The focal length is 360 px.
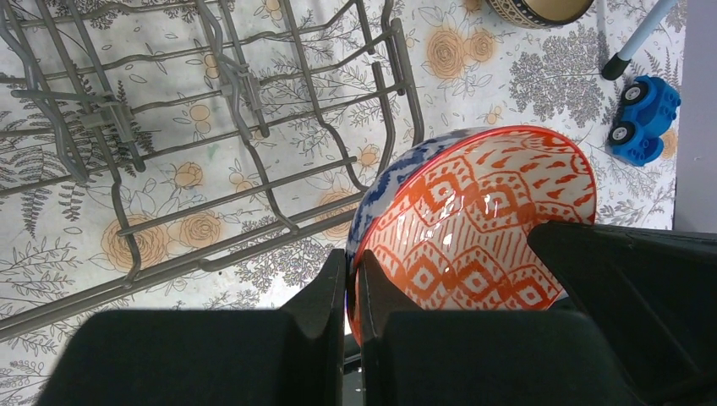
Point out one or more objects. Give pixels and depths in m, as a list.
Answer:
- bowl (473, 212): 0.188 m
- blue toy car (645, 118): 0.401 m

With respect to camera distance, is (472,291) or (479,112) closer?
(472,291)

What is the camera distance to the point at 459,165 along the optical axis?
0.562 feet

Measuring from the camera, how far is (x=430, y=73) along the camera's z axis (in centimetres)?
31.9

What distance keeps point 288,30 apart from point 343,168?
11.1 cm

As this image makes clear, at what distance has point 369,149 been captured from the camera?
0.305 meters

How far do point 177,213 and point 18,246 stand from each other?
0.091 m

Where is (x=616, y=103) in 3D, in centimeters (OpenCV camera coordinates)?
(30.2, -12.2, 42.3)

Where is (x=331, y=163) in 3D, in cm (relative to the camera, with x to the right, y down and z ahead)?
(-2.3, -3.5, 29.2)

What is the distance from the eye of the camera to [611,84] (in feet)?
1.360

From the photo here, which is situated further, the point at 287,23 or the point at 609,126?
the point at 609,126

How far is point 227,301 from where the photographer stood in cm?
27.5

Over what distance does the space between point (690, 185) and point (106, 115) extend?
726 millimetres

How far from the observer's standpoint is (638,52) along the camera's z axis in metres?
0.425

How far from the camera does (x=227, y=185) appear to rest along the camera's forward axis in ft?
0.866

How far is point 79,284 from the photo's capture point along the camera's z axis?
0.771 feet

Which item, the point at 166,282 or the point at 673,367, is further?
the point at 166,282

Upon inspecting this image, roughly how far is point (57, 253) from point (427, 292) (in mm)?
232
